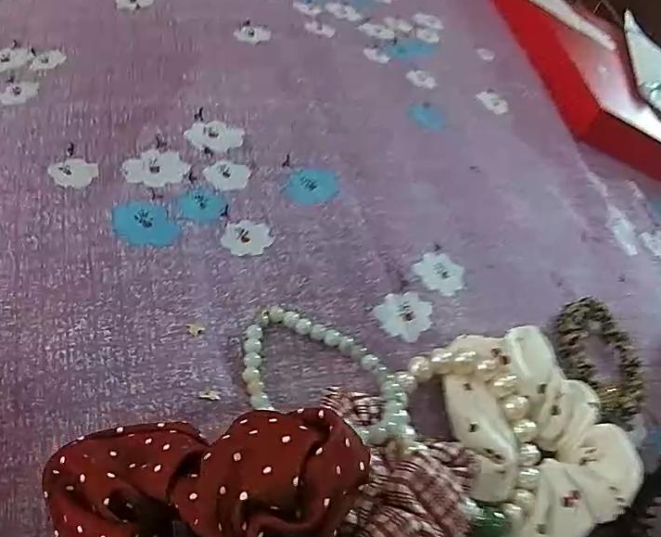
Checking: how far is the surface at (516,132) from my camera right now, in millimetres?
About 361 mm

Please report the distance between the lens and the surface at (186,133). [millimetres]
About 254 mm

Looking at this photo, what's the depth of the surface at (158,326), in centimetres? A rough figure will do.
About 19 cm

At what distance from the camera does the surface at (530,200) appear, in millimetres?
About 318 mm

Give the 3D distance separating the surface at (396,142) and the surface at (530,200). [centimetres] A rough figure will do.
About 9 cm

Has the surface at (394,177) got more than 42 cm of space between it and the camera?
No

